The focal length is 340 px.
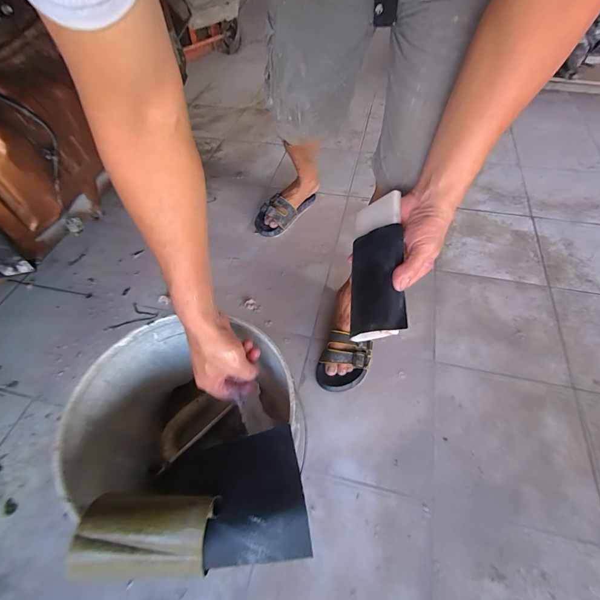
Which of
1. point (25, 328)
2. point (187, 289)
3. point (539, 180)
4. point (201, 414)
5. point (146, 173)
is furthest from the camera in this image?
point (539, 180)

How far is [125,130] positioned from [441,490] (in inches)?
29.12

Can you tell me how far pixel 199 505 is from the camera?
35.7 cm

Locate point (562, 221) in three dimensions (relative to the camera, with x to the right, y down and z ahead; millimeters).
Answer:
(828, -248, 1069)

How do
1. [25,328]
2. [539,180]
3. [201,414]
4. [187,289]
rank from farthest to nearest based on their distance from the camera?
1. [539,180]
2. [25,328]
3. [201,414]
4. [187,289]

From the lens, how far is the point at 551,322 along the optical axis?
0.83 m

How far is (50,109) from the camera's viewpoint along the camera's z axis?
1.894ft

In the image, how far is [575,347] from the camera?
0.79 m

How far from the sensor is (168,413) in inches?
24.62

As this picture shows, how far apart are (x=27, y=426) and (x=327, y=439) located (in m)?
0.66

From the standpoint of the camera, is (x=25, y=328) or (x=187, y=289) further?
(x=25, y=328)

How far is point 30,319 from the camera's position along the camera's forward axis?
92.3 centimetres

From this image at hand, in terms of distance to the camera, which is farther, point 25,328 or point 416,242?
point 25,328

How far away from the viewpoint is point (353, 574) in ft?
1.90

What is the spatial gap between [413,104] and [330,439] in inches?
24.27

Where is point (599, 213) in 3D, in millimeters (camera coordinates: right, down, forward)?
(953, -275, 1079)

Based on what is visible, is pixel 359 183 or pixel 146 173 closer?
pixel 146 173

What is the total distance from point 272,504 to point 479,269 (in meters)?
0.85

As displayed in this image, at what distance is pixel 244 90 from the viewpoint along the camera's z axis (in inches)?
81.44

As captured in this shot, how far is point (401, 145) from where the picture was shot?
1.518ft

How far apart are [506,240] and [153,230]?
104.5 cm

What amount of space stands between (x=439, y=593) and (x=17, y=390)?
3.177 ft

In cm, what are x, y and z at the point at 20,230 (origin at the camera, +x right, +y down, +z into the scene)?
(-47.8, -11.9, 58.1)
